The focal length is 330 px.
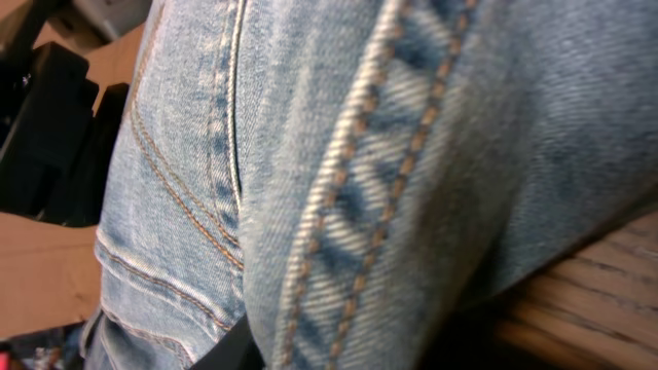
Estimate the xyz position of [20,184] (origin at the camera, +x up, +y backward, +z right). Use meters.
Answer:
(0.000, -0.129, -0.120)

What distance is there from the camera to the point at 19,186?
0.424ft

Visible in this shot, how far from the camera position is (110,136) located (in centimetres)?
15.1

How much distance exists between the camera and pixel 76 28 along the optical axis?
0.173 m

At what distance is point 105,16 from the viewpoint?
17.6 cm

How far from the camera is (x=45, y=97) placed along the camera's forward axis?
0.131m

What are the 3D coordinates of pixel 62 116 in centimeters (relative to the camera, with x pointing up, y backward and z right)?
(2.8, -13.6, -10.9)

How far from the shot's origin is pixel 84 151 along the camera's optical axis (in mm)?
144

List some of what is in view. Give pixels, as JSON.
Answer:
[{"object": "jeans", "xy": [359, 154]}]

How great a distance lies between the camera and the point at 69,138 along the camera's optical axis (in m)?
0.139

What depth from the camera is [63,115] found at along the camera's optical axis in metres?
0.136
